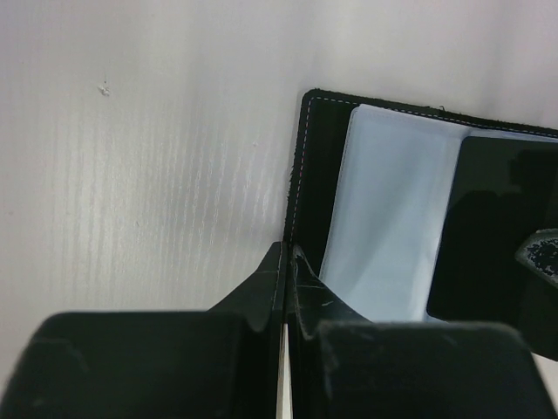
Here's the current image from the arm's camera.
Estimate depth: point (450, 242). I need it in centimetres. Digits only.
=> 15.6
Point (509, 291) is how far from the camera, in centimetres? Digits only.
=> 14.9
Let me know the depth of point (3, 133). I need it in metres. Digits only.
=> 0.129
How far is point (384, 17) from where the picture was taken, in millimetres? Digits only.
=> 138
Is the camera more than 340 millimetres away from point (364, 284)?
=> no
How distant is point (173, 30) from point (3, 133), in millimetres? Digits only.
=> 76
